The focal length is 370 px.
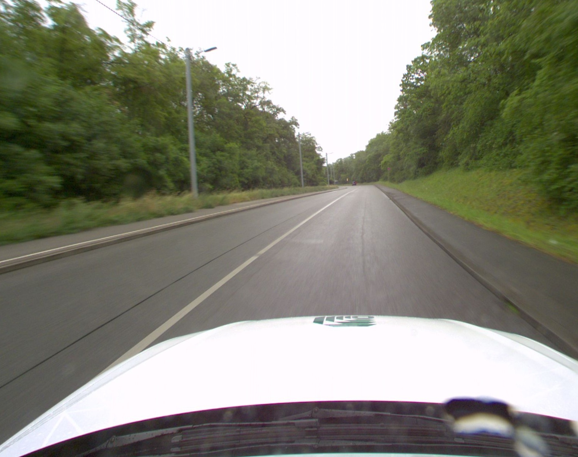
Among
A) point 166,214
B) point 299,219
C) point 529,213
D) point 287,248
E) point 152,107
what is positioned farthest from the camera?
point 152,107

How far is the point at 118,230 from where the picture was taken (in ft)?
38.8

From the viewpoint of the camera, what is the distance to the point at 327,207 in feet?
63.7

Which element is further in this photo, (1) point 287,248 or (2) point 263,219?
(2) point 263,219

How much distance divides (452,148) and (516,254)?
1196 inches

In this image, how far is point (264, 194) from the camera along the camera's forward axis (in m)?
32.9

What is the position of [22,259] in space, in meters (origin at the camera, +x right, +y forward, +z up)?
(-4.79, 7.68, -0.49)

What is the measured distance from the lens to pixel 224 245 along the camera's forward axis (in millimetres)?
8910

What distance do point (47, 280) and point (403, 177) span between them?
2354 inches

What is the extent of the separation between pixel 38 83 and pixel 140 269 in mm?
11012

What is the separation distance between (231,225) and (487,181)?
13.4 m

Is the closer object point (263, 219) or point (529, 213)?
point (529, 213)

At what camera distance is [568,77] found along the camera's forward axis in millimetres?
7592

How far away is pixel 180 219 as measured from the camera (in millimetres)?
14633

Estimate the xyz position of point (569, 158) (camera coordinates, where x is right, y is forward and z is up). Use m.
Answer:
(7.80, 9.20, 1.87)

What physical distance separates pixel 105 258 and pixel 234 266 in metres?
2.98

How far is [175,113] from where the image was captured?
98.4 feet

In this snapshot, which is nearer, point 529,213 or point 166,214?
point 529,213

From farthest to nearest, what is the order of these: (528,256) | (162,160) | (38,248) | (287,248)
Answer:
1. (162,160)
2. (38,248)
3. (287,248)
4. (528,256)

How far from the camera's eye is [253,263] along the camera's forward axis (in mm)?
6978

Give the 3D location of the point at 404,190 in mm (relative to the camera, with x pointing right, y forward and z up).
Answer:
(9451, 28924, 2981)

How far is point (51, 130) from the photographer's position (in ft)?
44.2

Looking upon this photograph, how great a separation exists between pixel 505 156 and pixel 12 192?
21768 mm
